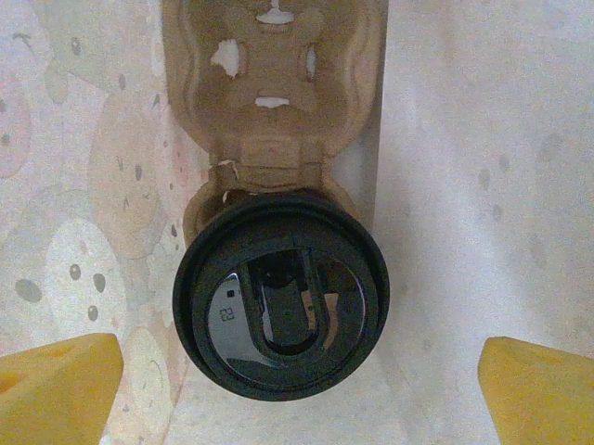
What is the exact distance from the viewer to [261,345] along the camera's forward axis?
13.3 centimetres

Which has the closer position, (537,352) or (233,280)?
(537,352)

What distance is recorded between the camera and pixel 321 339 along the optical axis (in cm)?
13.7

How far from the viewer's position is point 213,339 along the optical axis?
0.438ft

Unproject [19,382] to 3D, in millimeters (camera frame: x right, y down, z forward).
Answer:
(-52, 30, 68)

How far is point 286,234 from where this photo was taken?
0.127 m

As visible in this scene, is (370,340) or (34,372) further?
(370,340)

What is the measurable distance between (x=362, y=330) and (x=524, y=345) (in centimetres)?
6.5

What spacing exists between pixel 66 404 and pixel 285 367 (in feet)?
0.268

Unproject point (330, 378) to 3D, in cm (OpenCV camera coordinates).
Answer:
(1.4, 6.2, 14.3)

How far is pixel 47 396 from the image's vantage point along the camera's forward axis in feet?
0.224

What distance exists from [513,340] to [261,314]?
7.9 centimetres

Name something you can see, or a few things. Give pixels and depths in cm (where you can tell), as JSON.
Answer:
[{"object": "cardboard carrier", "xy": [274, 102]}, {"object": "takeout coffee", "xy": [223, 315], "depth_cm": 13.1}]

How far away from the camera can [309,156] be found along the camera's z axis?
0.544 ft

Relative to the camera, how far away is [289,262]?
13.0 centimetres

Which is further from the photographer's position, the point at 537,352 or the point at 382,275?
the point at 382,275

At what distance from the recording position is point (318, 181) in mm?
168

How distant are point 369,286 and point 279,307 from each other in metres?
0.034
